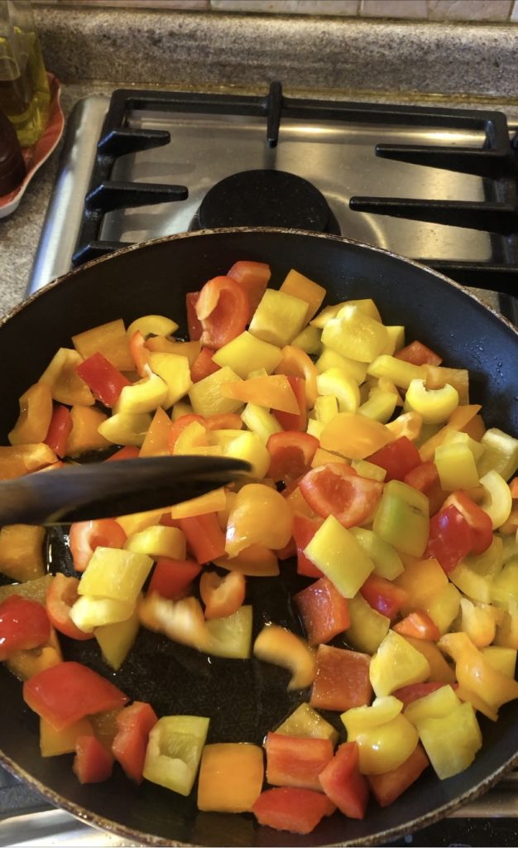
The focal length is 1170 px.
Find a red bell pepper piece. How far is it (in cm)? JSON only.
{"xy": [70, 694], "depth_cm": 48.7}
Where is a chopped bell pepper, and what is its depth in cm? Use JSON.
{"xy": [175, 751], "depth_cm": 49.0}
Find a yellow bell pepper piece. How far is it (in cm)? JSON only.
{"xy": [339, 557], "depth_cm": 51.5}
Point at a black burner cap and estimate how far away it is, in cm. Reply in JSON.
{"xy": [265, 202], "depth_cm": 62.4}
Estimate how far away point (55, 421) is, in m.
0.575
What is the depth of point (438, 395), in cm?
56.6
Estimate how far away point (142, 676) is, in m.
0.517
